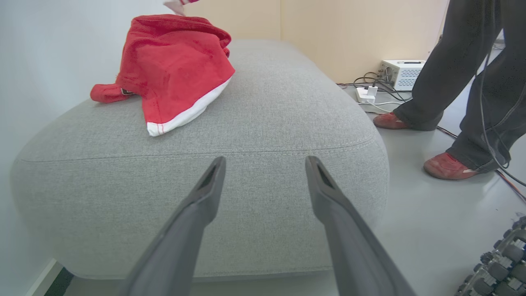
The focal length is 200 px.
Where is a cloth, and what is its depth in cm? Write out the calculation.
Pixel: (176, 67)
Opposite edges: (125, 44), (214, 99)
Size in pixels = √((214 − 125)² + (99 − 44)²) = 105 px
True size ≈ 14.1 cm
Depth = focal length × true size ÷ size in pixels = 200 × 14.1 ÷ 105 = 26.9 cm
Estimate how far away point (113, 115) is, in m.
0.269
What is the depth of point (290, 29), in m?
1.089
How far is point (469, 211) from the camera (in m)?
0.478
